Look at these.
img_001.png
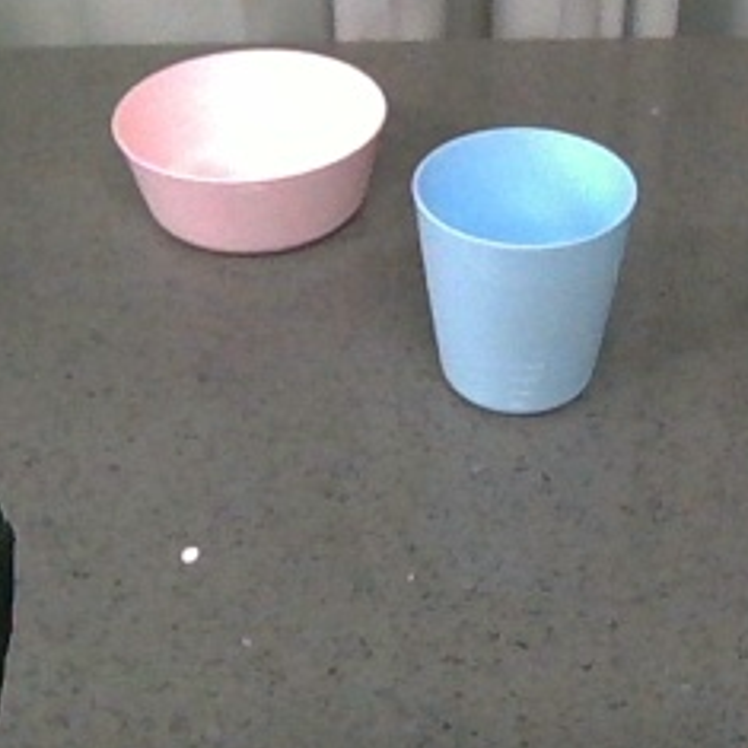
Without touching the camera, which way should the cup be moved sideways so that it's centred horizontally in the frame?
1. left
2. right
1

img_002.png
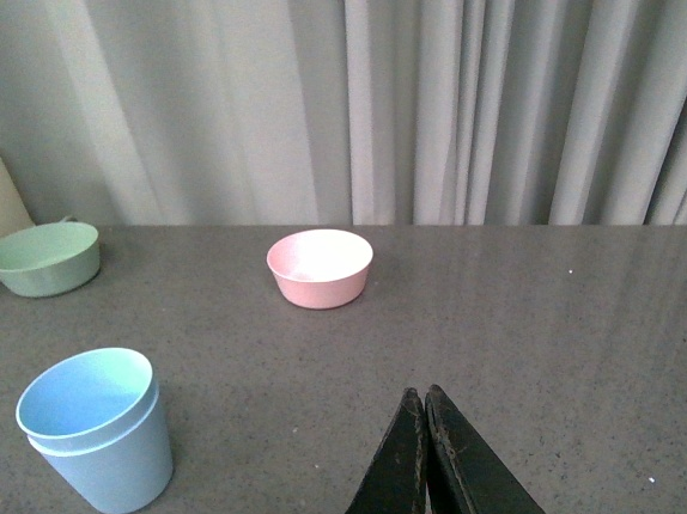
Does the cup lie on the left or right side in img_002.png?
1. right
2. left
2

